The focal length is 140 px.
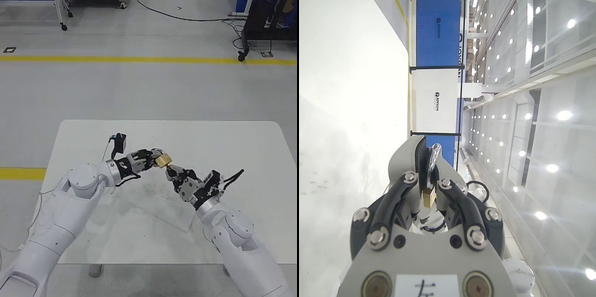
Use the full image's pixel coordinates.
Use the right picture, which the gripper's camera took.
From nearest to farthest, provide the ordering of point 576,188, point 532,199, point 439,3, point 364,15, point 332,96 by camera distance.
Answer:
point 332,96 < point 364,15 < point 439,3 < point 576,188 < point 532,199

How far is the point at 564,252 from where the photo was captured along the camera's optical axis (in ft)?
12.346

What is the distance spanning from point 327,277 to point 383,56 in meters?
0.515

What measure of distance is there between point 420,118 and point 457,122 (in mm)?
810

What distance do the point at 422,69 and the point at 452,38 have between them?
2.552ft

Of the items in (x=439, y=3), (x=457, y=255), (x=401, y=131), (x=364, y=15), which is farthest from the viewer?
(x=439, y=3)

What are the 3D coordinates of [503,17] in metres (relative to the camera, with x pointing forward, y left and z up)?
(4.874, -2.089, 4.835)

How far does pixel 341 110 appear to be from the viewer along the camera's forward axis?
213mm

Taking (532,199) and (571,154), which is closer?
(571,154)

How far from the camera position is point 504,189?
601.8 centimetres

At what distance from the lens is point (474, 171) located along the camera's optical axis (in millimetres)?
6891

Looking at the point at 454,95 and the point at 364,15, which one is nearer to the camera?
the point at 364,15

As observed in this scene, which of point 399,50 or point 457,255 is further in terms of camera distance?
point 399,50

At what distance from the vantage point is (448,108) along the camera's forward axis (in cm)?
281.9

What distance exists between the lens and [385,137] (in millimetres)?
408

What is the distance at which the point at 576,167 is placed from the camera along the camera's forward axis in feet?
12.222

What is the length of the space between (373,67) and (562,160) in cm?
511.6

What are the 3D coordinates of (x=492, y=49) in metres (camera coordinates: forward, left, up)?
(6.018, -1.977, 4.394)

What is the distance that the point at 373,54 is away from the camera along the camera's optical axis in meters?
0.292

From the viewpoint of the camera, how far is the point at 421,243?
5.9 centimetres

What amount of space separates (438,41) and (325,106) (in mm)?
2953

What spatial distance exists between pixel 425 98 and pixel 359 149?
271.4 centimetres

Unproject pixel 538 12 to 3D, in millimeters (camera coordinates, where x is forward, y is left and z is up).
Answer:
(4077, -2894, 4248)
